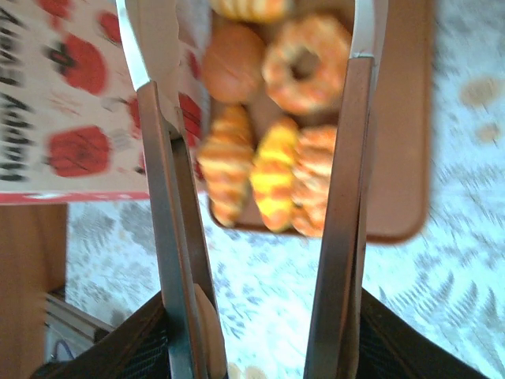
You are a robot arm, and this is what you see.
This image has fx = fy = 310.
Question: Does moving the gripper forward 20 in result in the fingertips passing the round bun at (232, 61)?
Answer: Yes.

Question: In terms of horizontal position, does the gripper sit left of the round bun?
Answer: No.

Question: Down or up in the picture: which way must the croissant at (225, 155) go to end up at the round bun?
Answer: Up.

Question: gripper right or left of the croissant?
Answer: Right.

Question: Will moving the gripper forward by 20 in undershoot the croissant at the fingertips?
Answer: No.

